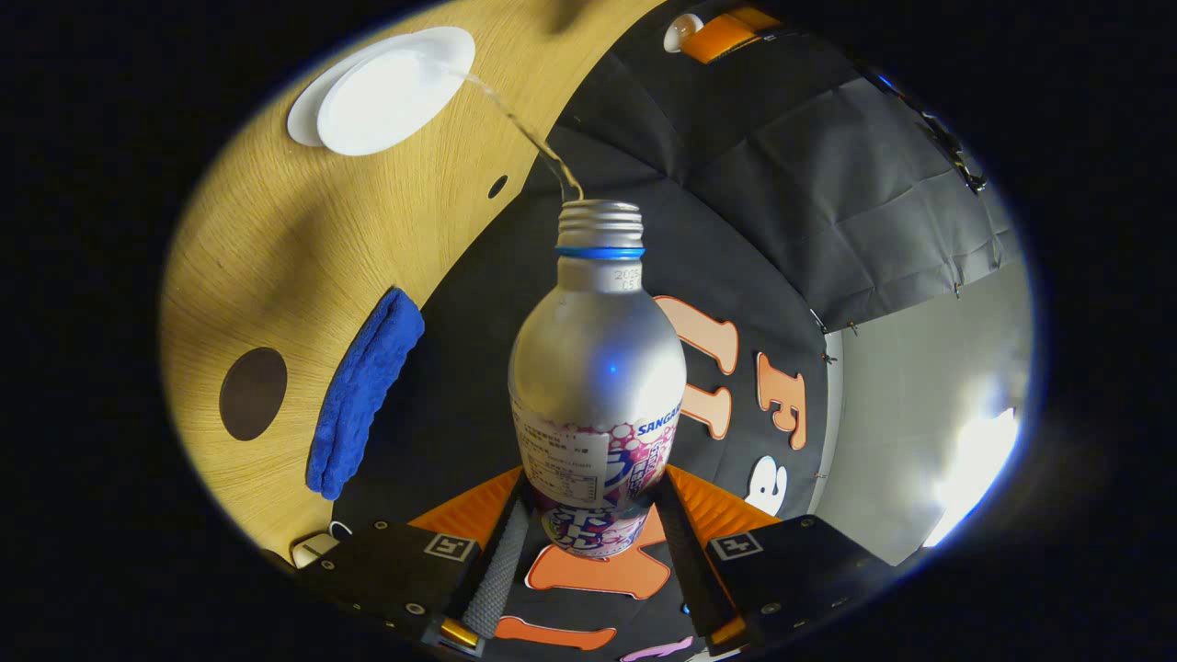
Pick the nearer of the bottle and the blue cloth. bottle
Is the breadth of the bottle smaller than 40 millimeters? Write 1 for yes and 0 for no. 0
